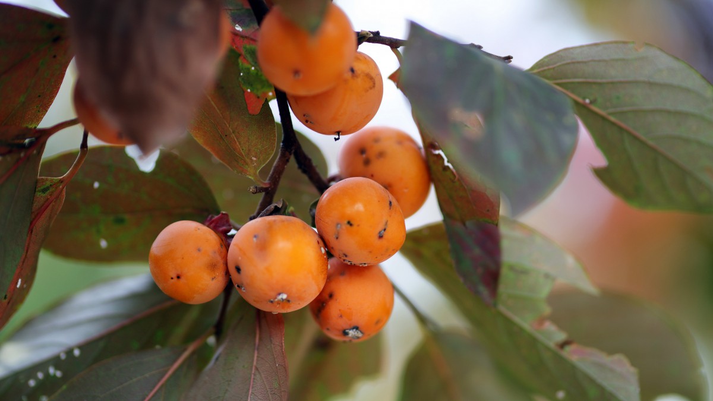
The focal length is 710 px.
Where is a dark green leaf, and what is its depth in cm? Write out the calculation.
Location: (523, 335)
Edge pixels: (403, 245), (634, 400)
Apparent size = sqrt((634 - 403)^2 + (400 - 245)^2) = 278 px
True size ≈ 9.5 cm
Distance = focal length * true size / apparent size = 710 * 9.5 / 278 = 24.3 cm
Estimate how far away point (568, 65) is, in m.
0.19
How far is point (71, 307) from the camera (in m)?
0.26
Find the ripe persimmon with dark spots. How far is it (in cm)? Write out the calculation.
Location: (277, 263)
Edge pixels: (232, 239), (321, 287)
Apparent size = sqrt((321 - 232)^2 + (287 - 239)^2) = 101 px
True size ≈ 2.4 cm
Distance = focal length * true size / apparent size = 710 * 2.4 / 101 = 16.9 cm
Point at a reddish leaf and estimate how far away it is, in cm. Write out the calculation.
Location: (234, 125)
Edge pixels: (226, 57), (261, 185)
Apparent size = sqrt((261 - 226)^2 + (185 - 57)^2) = 133 px
True size ≈ 3.3 cm
Distance = focal length * true size / apparent size = 710 * 3.3 / 133 = 17.6 cm
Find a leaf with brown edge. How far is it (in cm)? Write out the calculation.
Location: (123, 203)
Edge pixels: (56, 219), (207, 186)
Apparent size = sqrt((207 - 56)^2 + (219 - 186)^2) = 155 px
True size ≈ 4.9 cm
Distance = focal length * true size / apparent size = 710 * 4.9 / 155 = 22.4 cm
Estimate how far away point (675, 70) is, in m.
0.19
